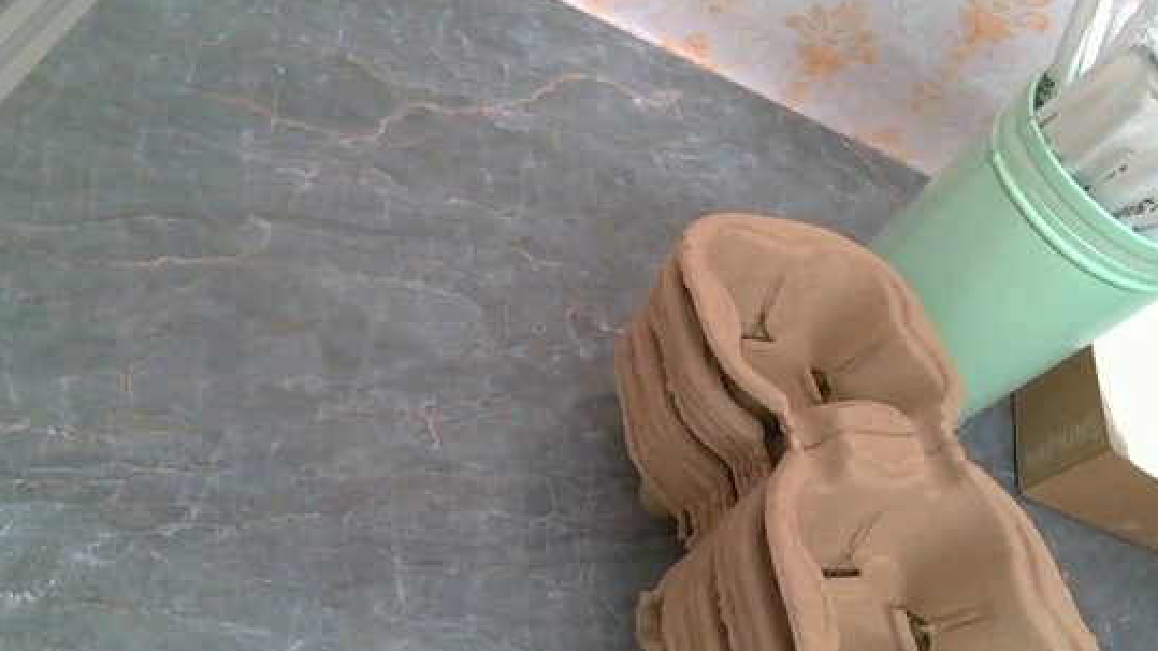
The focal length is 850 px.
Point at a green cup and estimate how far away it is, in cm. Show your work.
Pixel: (1021, 269)
Opposite edges: (972, 145), (1093, 340)
Span in the image = sqrt((1093 - 972)^2 + (340 - 145)^2) = 229 px
Physical span: about 9.9 cm
Depth = focal length * physical span / span in the image = 850 * 9.9 / 229 = 36.7 cm
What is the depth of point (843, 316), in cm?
34.5
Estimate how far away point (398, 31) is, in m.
0.458
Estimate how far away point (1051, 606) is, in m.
0.260
